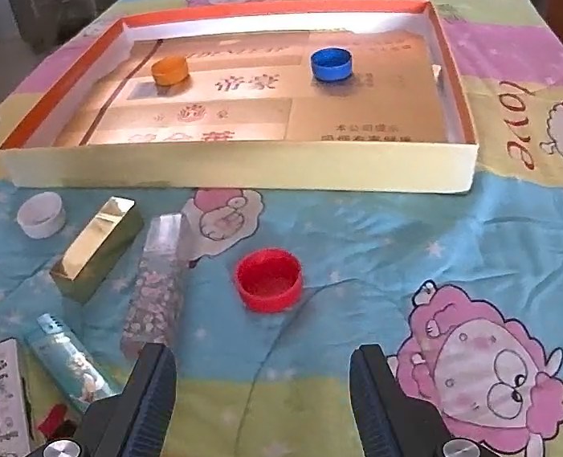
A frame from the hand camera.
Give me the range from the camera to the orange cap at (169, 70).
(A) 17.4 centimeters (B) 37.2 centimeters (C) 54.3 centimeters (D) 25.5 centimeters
B

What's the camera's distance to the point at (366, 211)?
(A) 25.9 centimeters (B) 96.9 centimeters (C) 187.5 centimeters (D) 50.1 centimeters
A

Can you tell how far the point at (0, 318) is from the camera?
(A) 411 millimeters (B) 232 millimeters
B

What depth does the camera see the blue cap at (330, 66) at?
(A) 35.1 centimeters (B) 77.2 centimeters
A

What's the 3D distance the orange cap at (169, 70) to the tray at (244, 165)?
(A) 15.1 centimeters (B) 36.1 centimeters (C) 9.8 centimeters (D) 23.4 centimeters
A

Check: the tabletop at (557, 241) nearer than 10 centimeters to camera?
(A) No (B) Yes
A

